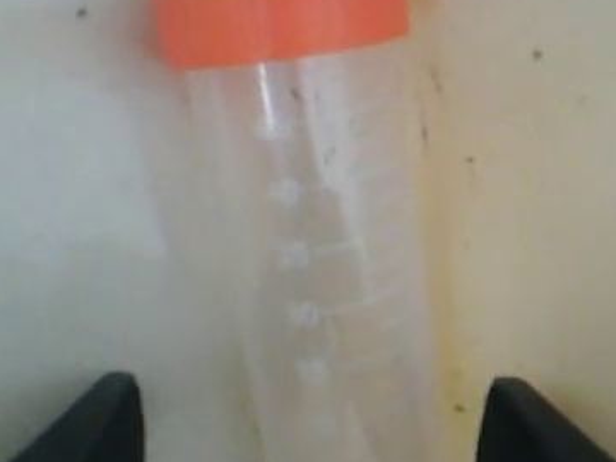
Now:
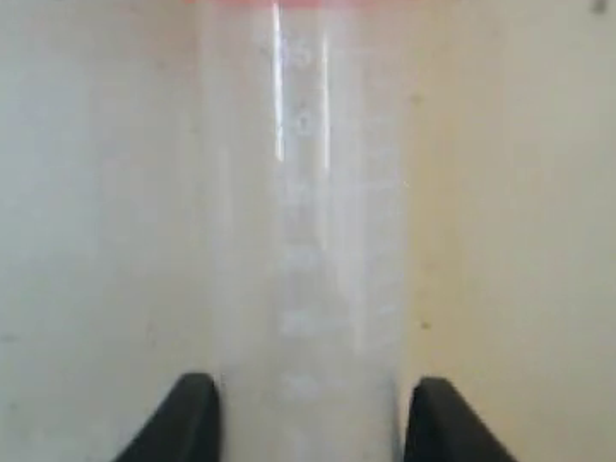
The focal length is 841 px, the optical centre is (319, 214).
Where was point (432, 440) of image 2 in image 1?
on the gripper
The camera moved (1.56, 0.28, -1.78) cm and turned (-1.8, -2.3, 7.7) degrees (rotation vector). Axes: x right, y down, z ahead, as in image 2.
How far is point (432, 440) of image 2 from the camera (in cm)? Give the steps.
Match in image 1: it moves with the camera, so can't triangulate
Estimated depth ≈ 9.9 cm
